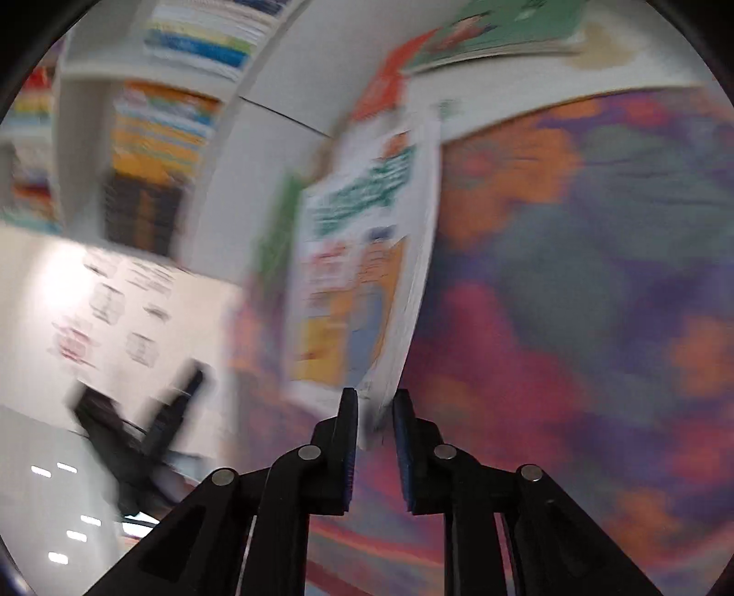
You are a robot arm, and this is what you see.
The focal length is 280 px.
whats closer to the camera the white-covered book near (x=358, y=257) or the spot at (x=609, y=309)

spot at (x=609, y=309)

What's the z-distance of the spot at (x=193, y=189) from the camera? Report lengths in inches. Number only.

17.4

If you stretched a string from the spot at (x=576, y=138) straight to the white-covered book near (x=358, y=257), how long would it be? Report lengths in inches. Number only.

6.2

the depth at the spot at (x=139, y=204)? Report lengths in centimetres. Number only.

43.7

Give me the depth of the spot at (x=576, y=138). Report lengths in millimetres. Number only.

93

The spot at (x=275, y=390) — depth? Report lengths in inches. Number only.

11.2

